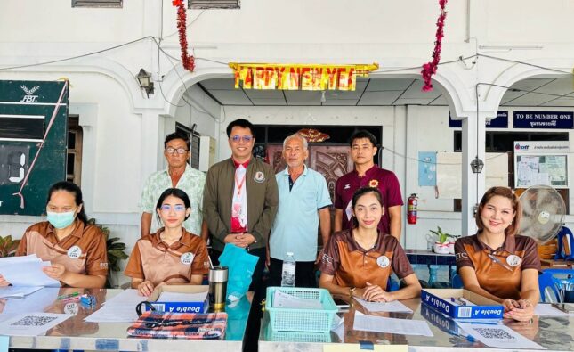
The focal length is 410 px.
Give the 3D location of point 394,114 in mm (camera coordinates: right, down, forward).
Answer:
(1806, -1030, 6914)

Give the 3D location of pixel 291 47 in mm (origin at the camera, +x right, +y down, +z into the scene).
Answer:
(46, -1337, 4301)

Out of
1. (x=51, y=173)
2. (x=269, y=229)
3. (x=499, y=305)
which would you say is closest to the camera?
(x=499, y=305)

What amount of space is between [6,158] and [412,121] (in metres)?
5.62

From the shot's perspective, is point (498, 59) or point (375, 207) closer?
point (375, 207)

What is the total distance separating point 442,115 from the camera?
22.3 ft

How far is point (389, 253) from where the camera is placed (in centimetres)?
223

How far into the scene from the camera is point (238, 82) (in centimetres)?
425

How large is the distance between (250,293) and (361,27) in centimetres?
326

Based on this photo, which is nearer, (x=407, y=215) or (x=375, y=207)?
(x=375, y=207)

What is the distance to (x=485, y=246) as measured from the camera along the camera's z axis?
2.24 metres

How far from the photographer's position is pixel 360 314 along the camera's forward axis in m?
1.74

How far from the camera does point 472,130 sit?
430 cm

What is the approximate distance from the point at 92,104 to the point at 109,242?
4.86 feet

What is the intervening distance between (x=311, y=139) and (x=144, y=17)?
3.57 meters

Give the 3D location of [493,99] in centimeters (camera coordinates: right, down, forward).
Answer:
(212, -79, 424)

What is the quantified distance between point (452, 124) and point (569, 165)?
77.8 inches

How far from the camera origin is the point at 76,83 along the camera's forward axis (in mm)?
4473

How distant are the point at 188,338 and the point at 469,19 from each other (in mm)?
4195

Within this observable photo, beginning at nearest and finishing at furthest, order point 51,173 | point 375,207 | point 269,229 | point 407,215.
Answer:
1. point 375,207
2. point 269,229
3. point 51,173
4. point 407,215

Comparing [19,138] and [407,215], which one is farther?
[407,215]

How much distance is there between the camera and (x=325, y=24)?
4.32m

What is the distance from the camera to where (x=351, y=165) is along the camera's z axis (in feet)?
23.4
